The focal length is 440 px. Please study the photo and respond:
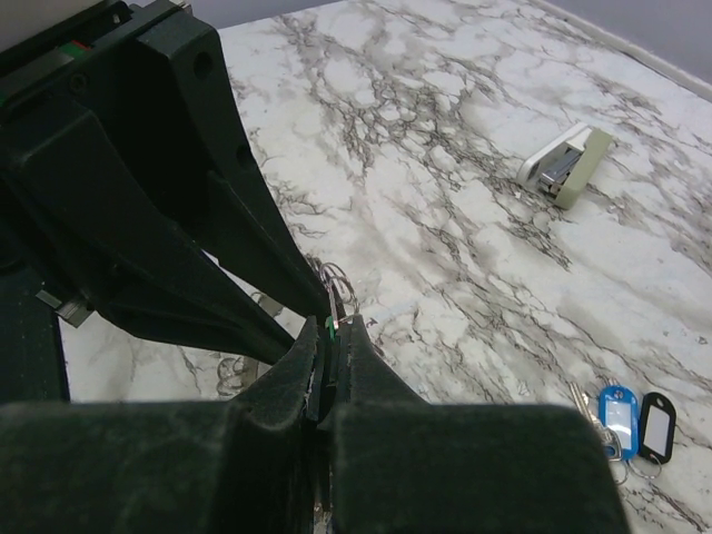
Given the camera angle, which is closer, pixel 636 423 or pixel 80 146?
pixel 80 146

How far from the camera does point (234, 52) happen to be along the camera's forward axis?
57.0cm

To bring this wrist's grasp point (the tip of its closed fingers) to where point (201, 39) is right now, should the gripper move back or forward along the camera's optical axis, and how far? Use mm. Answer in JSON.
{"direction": "back", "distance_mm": 29}

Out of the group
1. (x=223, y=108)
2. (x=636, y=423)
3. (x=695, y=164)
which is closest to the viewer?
(x=223, y=108)

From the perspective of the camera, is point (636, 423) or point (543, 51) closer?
point (636, 423)

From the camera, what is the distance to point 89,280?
0.140 meters

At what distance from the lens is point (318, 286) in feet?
0.570

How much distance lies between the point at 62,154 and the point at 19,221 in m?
0.043

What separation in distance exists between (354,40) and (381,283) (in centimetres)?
40.1

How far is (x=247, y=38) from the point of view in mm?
592

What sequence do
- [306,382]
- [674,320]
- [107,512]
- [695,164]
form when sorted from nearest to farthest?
1. [107,512]
2. [306,382]
3. [674,320]
4. [695,164]

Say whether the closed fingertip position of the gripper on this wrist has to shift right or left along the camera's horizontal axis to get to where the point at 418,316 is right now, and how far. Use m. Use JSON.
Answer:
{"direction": "right", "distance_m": 0.051}

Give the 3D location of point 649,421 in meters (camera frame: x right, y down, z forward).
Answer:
(0.187, 0.097, 0.278)

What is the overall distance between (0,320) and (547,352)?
16.14 inches

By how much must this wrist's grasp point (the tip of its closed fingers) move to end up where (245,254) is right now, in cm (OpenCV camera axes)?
(-4.0, -2.6, 2.4)

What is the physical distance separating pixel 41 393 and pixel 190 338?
0.203m

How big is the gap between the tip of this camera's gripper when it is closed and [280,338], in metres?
0.025

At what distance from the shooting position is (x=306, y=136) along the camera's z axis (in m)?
0.463

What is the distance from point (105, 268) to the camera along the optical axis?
143mm

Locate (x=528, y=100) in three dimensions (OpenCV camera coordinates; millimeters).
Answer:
(197, -197, 504)

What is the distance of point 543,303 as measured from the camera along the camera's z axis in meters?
0.338

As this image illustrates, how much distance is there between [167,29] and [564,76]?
54.7 cm

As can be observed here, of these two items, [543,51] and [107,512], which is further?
[543,51]

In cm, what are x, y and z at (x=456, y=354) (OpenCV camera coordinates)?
(7.0, 6.0, 31.2)

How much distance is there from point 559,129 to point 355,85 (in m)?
0.238

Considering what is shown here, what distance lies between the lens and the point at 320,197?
0.407m

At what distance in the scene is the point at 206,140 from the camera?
0.134m
